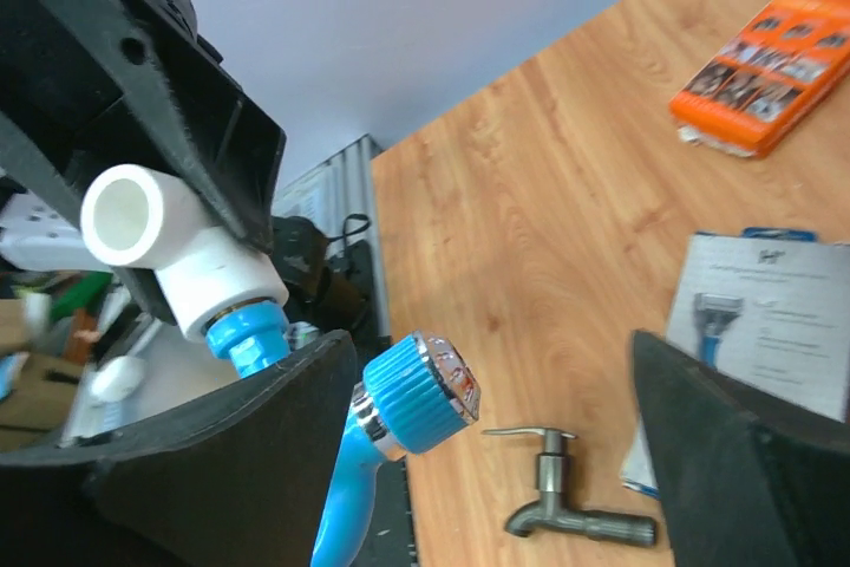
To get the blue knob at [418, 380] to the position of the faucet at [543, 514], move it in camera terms 6 centimetres right, 13 centimetres down and 20 centimetres forward.
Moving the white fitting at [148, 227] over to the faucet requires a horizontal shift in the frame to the right.
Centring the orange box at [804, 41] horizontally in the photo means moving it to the left.
